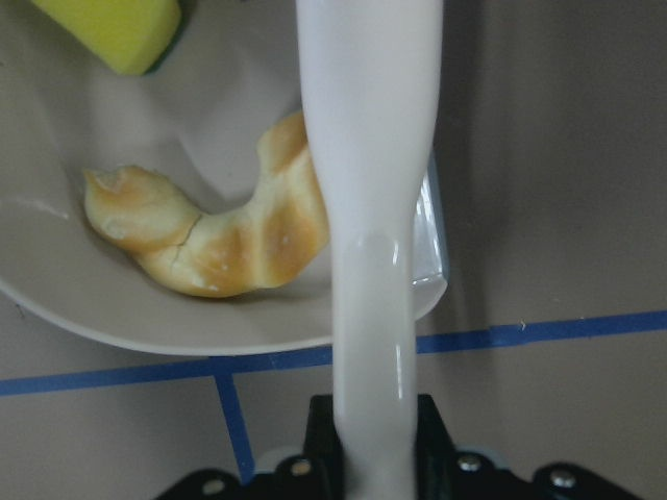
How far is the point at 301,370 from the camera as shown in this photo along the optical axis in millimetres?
249

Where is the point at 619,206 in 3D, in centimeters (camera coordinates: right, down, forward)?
(12.1, -1.7, 20.8)

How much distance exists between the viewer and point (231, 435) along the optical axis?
0.267 m

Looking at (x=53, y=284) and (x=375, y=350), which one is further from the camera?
(x=53, y=284)

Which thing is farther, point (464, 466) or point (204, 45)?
point (204, 45)

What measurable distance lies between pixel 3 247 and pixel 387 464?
16.3cm

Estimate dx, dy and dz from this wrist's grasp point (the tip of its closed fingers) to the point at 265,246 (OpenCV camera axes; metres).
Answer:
(-0.041, -0.060, 0.034)

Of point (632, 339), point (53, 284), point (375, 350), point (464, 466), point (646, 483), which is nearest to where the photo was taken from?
point (464, 466)

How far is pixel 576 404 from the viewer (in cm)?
23.9

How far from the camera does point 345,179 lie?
13.2cm

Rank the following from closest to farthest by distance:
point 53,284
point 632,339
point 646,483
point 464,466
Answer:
point 464,466
point 53,284
point 632,339
point 646,483

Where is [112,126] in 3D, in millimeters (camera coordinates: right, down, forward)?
(-100, -53, 212)

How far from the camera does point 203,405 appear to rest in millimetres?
262

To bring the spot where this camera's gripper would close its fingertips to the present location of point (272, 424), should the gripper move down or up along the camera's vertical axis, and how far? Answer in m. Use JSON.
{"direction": "down", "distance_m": 0.036}

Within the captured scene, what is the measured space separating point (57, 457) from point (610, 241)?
0.322 meters

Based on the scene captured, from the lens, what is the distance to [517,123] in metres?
0.201

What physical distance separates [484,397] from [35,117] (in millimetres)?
240

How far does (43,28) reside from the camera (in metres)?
0.201

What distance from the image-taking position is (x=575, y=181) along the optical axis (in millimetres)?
206

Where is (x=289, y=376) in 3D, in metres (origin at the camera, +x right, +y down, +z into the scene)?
(-0.026, 0.068, 0.251)

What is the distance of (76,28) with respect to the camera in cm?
18.4

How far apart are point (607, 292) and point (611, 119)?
77mm

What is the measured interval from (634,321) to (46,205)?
264mm

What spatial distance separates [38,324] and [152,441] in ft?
0.294

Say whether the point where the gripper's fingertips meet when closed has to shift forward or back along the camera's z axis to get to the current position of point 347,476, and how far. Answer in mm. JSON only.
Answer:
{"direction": "back", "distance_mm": 29}

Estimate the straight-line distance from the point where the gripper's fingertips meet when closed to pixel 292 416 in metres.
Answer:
0.109

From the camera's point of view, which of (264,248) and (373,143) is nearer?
(373,143)
